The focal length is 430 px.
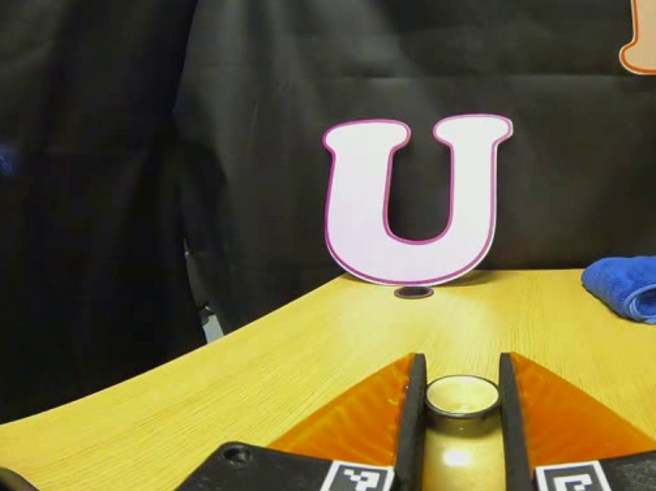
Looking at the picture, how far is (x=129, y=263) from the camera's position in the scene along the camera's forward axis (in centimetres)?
72.7

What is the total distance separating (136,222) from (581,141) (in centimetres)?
77.7

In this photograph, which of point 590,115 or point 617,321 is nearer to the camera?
point 617,321

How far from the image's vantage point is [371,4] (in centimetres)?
59.2

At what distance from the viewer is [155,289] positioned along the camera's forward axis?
78.3 centimetres

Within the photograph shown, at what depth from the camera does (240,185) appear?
2.463 ft

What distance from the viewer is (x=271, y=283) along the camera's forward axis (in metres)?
0.786

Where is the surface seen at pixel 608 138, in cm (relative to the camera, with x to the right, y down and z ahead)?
(39.7, -16.7, 48.0)

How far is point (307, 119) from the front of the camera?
69.1cm

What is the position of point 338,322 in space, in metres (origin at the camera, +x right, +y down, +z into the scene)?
(0.008, 0.095, 0.454)

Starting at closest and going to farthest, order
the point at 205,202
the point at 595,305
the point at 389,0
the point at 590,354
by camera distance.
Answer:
the point at 590,354 < the point at 595,305 < the point at 389,0 < the point at 205,202

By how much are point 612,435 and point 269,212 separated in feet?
2.306

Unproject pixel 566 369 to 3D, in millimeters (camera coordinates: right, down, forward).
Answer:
(179, 122, 284)

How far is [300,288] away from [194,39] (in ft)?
1.950

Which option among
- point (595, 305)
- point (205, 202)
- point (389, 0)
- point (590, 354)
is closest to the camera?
point (590, 354)

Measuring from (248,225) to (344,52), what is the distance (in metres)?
0.388

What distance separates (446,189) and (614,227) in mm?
271

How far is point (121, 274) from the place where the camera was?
0.714 m

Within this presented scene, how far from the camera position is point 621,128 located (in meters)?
0.465

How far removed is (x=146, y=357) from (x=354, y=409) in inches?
30.04

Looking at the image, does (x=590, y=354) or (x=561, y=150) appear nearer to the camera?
(x=590, y=354)

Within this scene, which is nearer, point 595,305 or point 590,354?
point 590,354

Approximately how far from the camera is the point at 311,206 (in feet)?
2.370
